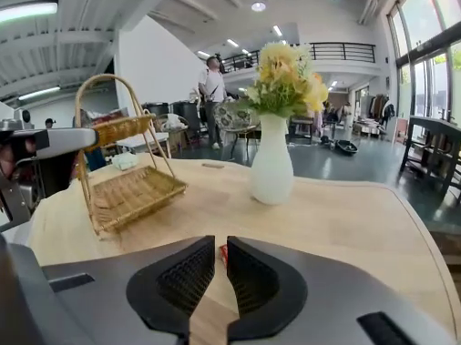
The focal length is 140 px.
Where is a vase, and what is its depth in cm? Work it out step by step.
Location: (272, 169)
Edge pixels: (254, 159), (290, 159)
Apparent size = 290 - 254 = 36 px
Real size ≈ 7.4 cm
Distance = focal length × real size / apparent size = 140 × 7.4 / 36 = 28.8 cm
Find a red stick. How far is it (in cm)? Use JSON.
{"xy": [222, 253], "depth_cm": 19.2}
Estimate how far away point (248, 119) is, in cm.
127.4
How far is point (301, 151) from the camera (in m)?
2.046
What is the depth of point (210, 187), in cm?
40.6
